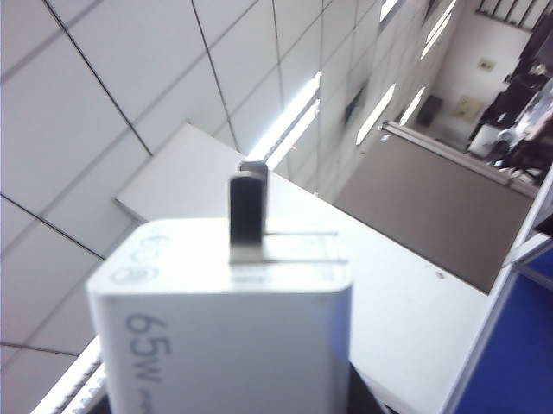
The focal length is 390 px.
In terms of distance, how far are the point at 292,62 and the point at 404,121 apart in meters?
3.142

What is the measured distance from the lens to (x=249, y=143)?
328.8cm

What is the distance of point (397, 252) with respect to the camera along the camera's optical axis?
2.035 m

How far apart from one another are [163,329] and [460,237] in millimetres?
2297

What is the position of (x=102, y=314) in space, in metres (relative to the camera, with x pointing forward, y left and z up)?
(0.068, 0.031, -0.019)

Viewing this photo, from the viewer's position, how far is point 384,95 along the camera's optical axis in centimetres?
574.0

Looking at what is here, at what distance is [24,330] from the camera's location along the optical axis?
85.83 inches

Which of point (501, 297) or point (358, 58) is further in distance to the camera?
point (358, 58)

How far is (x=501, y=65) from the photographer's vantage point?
18.261 feet

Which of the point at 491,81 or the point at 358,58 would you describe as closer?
the point at 358,58

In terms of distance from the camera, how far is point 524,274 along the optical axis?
80.4cm

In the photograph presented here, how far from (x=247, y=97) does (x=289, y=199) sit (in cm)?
109.8

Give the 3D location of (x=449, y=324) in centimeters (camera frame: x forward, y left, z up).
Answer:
(185.8, -79.2, -56.1)

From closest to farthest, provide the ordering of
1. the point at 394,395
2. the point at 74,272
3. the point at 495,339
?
the point at 495,339, the point at 394,395, the point at 74,272

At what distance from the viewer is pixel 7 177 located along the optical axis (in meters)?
1.643

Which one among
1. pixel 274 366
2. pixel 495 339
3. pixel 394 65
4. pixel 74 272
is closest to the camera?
pixel 274 366

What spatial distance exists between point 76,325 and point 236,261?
2905 mm

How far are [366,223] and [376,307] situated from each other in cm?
49.0

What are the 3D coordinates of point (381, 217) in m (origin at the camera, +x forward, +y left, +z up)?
(2.213, -0.563, -0.068)

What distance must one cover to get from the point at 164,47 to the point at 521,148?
3.921 m

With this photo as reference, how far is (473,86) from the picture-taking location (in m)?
5.701

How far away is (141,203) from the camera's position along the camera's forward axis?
225.4 cm

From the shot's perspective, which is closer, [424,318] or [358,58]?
[424,318]
